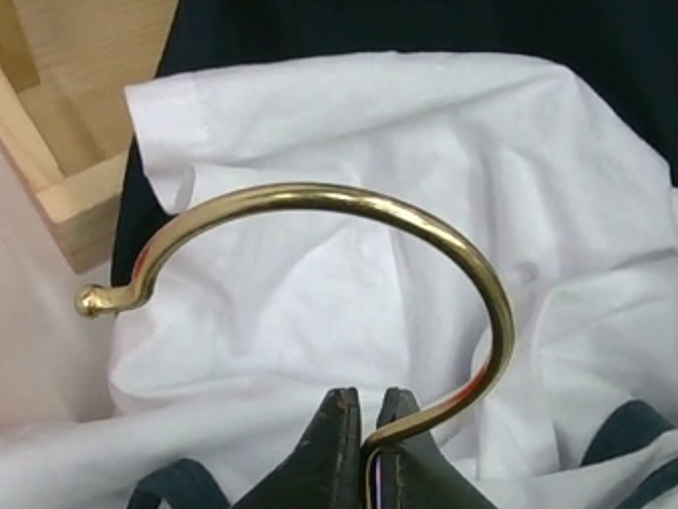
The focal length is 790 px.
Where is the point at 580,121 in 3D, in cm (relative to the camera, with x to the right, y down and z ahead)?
(8.5, -4.6, 27.6)

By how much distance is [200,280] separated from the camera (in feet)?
0.876

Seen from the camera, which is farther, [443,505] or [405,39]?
[405,39]

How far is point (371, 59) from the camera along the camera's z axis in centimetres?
26.7

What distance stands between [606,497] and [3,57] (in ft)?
0.997

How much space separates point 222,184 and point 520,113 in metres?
0.107

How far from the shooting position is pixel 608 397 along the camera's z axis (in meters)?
0.281

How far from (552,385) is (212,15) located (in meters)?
0.178

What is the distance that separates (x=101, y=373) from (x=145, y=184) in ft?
0.307

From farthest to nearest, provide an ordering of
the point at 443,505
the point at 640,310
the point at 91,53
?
the point at 91,53 > the point at 640,310 > the point at 443,505

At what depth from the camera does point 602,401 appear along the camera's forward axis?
11.03 inches

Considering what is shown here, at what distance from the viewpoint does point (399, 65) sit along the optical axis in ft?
0.881

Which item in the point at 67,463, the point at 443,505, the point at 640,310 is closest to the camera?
the point at 443,505

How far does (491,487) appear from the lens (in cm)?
25.1

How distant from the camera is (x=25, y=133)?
31.6cm

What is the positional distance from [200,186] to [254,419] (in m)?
0.082

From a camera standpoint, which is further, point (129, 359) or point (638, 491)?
point (129, 359)

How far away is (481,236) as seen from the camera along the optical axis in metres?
0.289

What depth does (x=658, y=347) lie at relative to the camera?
28.3 centimetres

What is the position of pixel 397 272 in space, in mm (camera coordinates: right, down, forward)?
(22, 7, 295)

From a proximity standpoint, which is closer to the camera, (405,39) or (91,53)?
(405,39)

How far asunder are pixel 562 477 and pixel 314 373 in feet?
0.314

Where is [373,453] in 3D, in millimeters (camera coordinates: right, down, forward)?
(5, 29, 114)
